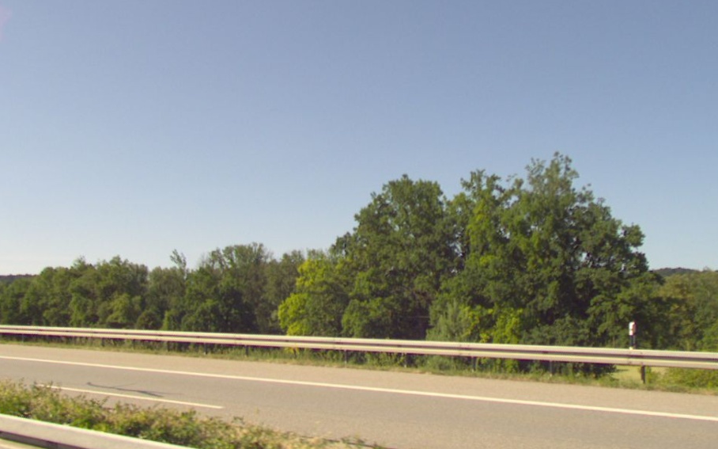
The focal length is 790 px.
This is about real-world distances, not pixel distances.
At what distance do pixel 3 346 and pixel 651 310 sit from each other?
58.2 meters

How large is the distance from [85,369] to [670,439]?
15.8 m

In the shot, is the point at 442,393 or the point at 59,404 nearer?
the point at 59,404

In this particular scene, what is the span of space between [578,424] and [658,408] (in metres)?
2.49

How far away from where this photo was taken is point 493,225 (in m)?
80.8

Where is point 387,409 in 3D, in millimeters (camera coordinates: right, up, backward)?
(454, -2960, -12896)

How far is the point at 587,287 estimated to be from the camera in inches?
3029

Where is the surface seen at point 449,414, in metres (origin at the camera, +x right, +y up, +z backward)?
(1.41, -2.90, -12.30)

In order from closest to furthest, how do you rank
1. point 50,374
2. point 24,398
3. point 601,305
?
point 24,398 → point 50,374 → point 601,305

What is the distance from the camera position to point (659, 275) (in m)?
76.2

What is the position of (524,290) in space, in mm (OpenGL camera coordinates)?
(16628, -6529, -80618)

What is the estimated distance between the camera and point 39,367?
22.0 meters

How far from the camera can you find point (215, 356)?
77.8 feet

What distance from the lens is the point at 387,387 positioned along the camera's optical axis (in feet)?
52.7

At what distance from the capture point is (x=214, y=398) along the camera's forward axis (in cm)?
1435

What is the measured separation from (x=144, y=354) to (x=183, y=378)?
808 centimetres

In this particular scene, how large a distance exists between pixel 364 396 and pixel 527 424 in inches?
169

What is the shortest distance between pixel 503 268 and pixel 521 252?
2945mm

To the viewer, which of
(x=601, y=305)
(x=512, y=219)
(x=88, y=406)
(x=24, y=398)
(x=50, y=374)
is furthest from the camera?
(x=512, y=219)

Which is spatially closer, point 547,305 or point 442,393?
point 442,393

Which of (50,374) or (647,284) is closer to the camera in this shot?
(50,374)

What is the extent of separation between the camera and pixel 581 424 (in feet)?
36.3

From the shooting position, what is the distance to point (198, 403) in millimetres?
13783
